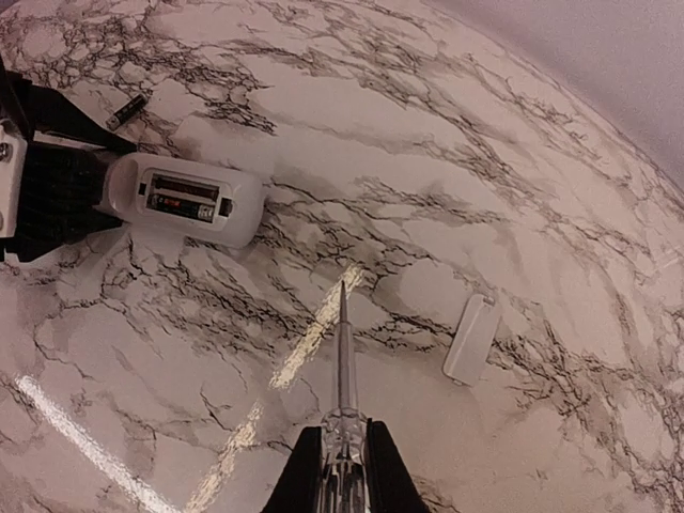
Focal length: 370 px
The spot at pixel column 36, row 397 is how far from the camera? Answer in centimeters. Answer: 17.1
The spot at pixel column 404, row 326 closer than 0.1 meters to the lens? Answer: No
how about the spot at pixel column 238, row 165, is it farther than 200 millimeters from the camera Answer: Yes
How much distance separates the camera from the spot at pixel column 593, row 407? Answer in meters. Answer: 0.225
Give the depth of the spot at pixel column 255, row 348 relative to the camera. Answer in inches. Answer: 8.3
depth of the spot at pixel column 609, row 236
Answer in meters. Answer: 0.295
